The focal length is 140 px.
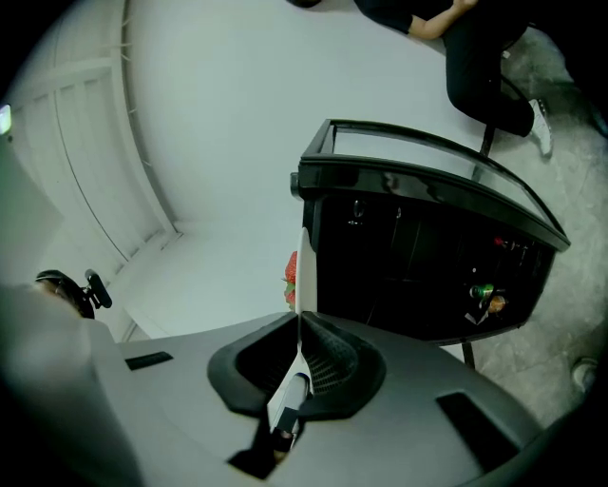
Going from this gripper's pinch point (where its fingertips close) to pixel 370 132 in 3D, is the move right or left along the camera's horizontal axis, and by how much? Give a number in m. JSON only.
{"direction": "right", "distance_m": 0.229}

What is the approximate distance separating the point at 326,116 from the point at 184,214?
152.6cm

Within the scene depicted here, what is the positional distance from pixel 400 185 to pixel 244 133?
0.922 metres

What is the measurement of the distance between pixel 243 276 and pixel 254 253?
219mm

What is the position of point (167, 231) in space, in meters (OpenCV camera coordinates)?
(-1.525, -0.106, 1.282)

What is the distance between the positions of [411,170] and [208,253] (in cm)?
140.8

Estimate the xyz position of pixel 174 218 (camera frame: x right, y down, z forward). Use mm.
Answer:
(-1448, -256, 1307)

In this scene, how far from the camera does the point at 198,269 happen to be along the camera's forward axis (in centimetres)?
101.7

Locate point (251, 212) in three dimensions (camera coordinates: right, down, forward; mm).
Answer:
(-401, -222, 1085)

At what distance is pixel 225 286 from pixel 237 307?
0.193 meters

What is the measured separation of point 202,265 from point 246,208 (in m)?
0.594

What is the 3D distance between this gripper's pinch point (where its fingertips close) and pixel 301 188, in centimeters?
15.2

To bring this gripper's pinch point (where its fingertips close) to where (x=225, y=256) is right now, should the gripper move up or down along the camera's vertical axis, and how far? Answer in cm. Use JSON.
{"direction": "down", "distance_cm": 7.4}

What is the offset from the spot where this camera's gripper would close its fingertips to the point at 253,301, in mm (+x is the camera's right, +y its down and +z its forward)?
(-295, 314, 715)

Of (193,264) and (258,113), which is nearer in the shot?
(258,113)

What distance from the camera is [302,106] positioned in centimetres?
58.5

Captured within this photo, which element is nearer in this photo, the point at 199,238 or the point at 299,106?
the point at 299,106

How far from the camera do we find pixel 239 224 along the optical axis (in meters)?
1.150

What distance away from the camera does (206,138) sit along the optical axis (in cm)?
74.1

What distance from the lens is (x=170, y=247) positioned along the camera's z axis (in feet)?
4.083

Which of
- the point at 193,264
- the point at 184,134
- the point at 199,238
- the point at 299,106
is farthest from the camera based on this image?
the point at 199,238

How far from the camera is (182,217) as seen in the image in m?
1.271

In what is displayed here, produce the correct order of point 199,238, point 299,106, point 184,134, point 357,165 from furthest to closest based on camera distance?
point 199,238, point 184,134, point 299,106, point 357,165

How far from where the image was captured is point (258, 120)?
0.656 meters

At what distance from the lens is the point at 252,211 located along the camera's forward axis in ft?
3.544

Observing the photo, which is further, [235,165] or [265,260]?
[265,260]

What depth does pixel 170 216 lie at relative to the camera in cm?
130.3
